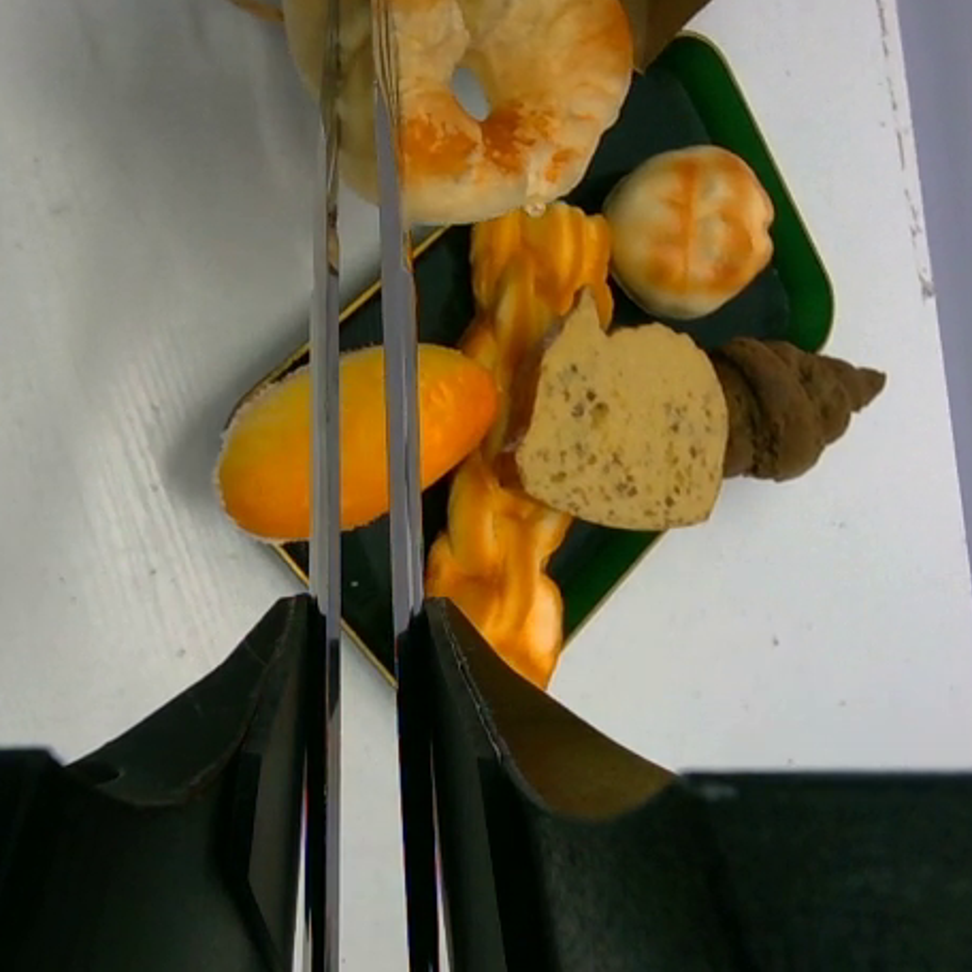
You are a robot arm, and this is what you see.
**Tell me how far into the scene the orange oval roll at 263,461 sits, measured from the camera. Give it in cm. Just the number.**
27.8

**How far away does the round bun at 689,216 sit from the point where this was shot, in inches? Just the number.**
14.3

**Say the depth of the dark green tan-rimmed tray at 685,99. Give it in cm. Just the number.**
41.1

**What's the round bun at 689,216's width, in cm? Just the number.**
7.6

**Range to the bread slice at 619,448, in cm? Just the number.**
33.7

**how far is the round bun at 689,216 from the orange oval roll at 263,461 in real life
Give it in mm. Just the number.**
222

